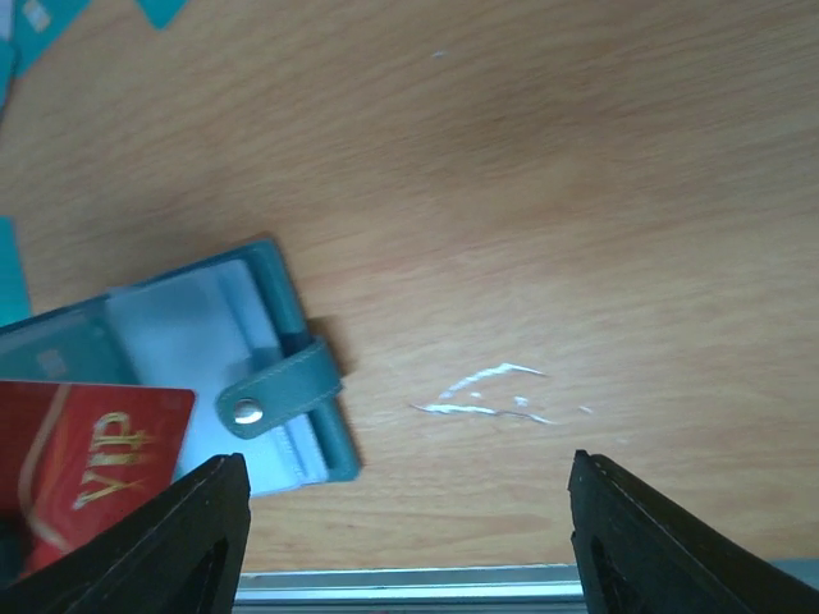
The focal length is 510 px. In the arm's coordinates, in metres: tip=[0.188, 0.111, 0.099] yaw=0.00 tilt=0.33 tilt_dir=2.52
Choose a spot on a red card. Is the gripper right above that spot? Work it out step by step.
Red card: at (90, 453)
Spot straight below the gripper: (477, 333)
Offset right in the picture: about -0.094 m
Offset up in the picture: about -0.018 m
Picture right, in the arm's axes = (cos(yaw), sin(yaw)) = (cos(0.00), sin(0.00)) = (1.000, 0.000)
Picture up, in the arm's axes = (-sin(yaw), cos(yaw)) = (0.000, 1.000)
Move = offset right * picture right + offset up * picture up = -0.094 * (1.000, 0.000) + (-0.018) * (0.000, 1.000) = (-0.094, -0.018) m
Goal = tip + move = (0.188, 0.111) + (-0.094, -0.018) = (0.094, 0.093) m
Length of the move = sqrt((-0.094)^2 + (-0.018)^2) = 0.096 m
Lined up (within 0.02 m)? 0.096 >= 0.02, so no
